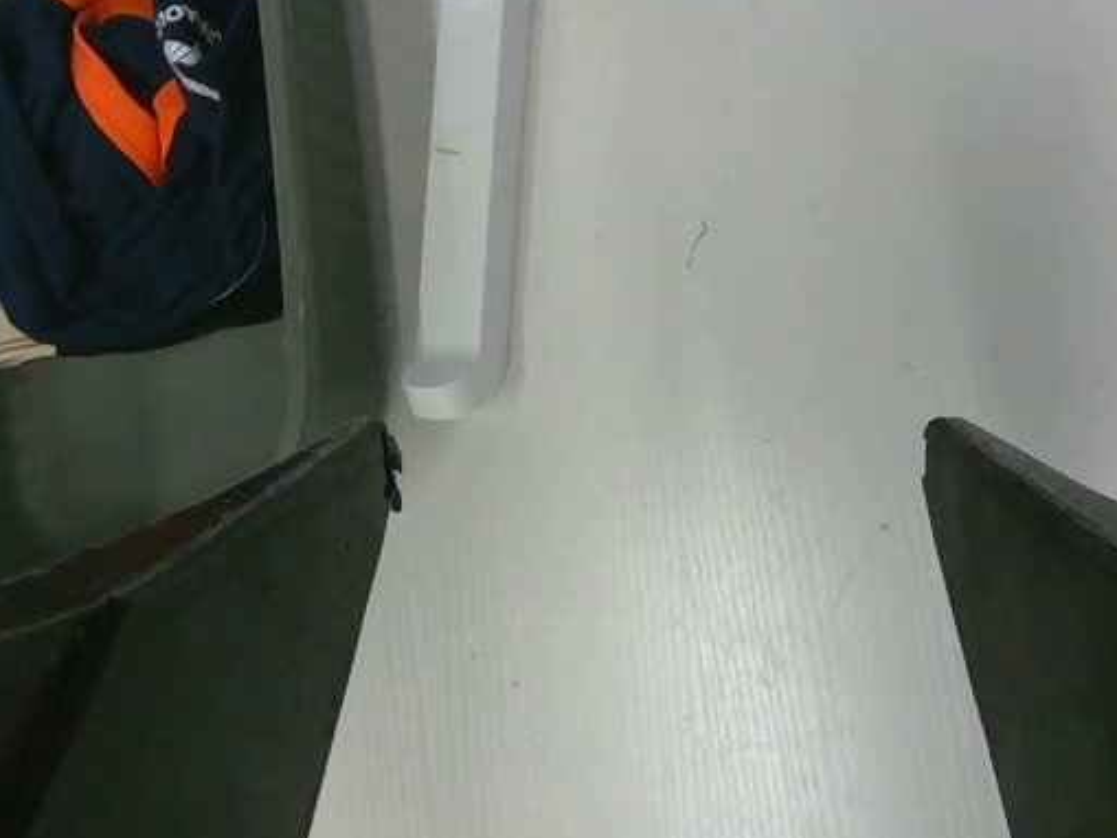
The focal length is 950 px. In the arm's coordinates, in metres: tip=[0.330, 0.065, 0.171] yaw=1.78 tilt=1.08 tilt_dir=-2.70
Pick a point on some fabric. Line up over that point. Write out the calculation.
Fabric: pixel (106, 183)
Spot straight below the gripper: (865, 451)
Gap right in the image ≈ -0.296 m
Gap up in the image ≈ 0.110 m
Image right, in the arm's axes = (cos(yaw), sin(yaw)) = (cos(1.78), sin(1.78)) = (-0.208, 0.978)
Image up, in the arm's axes = (-sin(yaw), cos(yaw)) = (-0.978, -0.208)
Move = gap right × image right + gap up × image up = -0.296 × (-0.208, 0.978) + 0.110 × (-0.978, -0.208) = (-0.046, -0.312) m
New position = tip + move = (0.330, 0.065) + (-0.046, -0.312) = (0.284, -0.247) m
Distance to move = √((-0.046)² + (-0.312)²) = 0.315 m
Lined up to begin with (within 0.02 m)? 0.315 ≥ 0.02, so no
